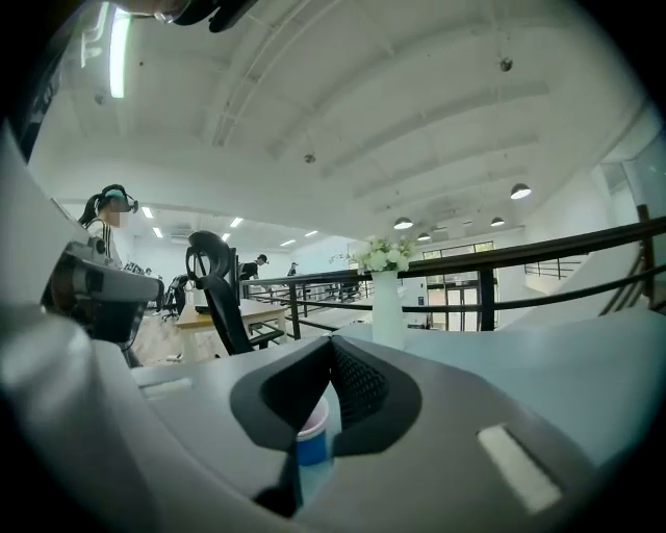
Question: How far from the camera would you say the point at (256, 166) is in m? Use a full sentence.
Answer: Seen from the camera, the point at (256, 166) lies at a depth of 2.64 metres.

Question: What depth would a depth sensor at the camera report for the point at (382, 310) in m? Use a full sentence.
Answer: Relative to the camera, the point at (382, 310) sits at a depth of 0.42 metres.

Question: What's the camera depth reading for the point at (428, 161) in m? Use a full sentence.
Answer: Looking through the camera, the point at (428, 161) is about 3.21 metres away.

